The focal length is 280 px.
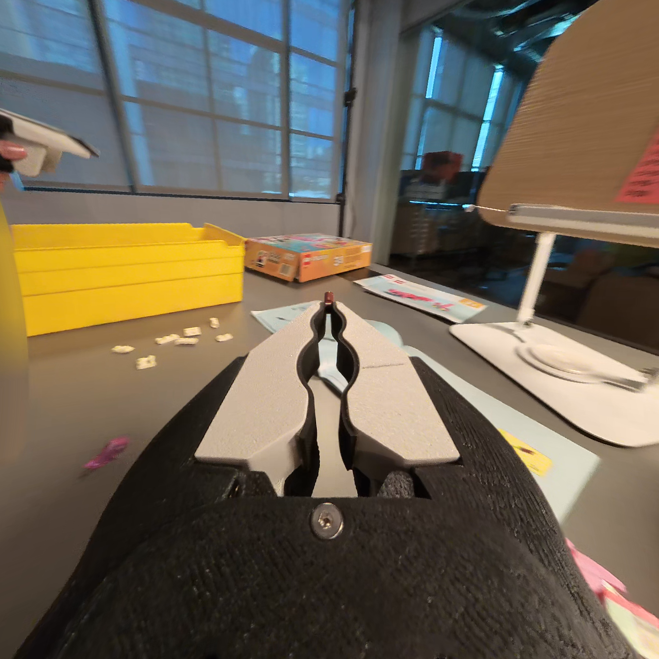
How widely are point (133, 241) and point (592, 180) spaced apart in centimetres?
65.2

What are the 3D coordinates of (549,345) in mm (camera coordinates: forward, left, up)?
(357, -284, -21)

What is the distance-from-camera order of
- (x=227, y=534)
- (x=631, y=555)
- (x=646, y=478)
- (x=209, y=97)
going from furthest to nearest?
(x=209, y=97), (x=646, y=478), (x=631, y=555), (x=227, y=534)

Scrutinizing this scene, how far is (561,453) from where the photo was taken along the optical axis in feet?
0.70

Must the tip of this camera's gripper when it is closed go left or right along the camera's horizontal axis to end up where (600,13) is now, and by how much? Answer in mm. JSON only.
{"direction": "right", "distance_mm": 287}

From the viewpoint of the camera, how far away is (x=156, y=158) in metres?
2.44

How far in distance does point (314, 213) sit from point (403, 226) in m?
1.25

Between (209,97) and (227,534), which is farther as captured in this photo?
(209,97)

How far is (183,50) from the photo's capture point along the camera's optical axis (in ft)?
7.49

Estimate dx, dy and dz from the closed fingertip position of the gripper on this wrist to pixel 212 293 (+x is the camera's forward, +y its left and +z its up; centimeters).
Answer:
(27.0, 17.9, 4.2)

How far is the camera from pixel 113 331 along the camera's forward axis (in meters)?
0.35

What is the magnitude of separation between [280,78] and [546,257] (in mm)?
3503

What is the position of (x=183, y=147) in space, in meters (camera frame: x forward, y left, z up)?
(2.521, 1.335, 1.657)

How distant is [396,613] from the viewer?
0.132 ft

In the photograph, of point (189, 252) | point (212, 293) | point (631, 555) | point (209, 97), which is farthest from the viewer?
point (209, 97)

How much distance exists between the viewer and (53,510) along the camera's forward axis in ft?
0.51

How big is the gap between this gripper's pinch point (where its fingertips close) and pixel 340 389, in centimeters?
12.7

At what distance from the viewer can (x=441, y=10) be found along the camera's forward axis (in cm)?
249.7

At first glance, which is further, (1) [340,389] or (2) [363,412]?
(1) [340,389]

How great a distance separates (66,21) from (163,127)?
2.371ft

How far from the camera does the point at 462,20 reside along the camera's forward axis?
10.598ft

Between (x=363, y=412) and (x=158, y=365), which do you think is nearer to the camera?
(x=363, y=412)

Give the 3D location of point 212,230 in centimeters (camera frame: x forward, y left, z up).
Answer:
(52.6, 22.2, 18.9)

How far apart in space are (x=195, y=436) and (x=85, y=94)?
3.23m

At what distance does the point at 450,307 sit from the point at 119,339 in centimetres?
48.7

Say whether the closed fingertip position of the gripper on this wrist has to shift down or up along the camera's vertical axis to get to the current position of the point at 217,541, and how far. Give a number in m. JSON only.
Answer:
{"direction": "down", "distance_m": 0.050}

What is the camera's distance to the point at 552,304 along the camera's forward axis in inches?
98.11
